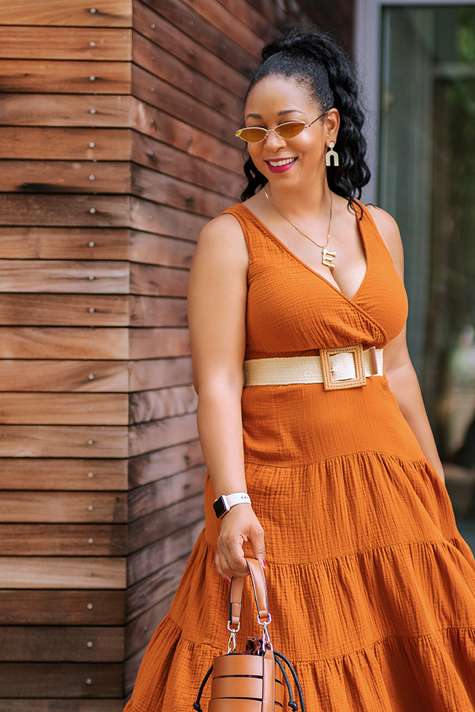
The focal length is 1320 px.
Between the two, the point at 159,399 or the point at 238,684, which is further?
the point at 159,399

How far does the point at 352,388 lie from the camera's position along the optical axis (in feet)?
9.06

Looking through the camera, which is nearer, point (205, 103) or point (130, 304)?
point (130, 304)

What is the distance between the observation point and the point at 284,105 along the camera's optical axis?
106 inches

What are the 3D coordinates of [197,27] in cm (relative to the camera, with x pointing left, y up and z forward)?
(11, 95, 389)

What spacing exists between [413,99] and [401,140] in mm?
230

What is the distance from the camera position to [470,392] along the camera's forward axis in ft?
22.8

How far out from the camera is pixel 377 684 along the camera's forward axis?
266cm

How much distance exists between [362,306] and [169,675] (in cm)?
87

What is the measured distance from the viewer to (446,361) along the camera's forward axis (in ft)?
22.8

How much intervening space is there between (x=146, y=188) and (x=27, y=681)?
1.28 m

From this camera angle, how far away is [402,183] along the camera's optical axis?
693cm

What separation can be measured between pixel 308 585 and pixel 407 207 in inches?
178

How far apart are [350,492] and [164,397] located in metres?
1.01

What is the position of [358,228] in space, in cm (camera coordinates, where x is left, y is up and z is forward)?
(-26, 28, 290)

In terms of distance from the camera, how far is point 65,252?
3.26 meters

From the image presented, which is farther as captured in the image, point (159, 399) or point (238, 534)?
point (159, 399)

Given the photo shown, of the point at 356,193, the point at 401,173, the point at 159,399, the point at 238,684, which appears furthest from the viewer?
the point at 401,173

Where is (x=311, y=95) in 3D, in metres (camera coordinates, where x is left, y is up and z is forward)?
(-0.15, 0.53, 2.73)

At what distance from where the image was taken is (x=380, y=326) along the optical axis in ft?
9.20

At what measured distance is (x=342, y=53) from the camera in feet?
9.52

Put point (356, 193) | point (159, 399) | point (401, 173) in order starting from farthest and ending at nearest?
point (401, 173)
point (159, 399)
point (356, 193)

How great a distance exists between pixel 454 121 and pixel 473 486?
6.32ft
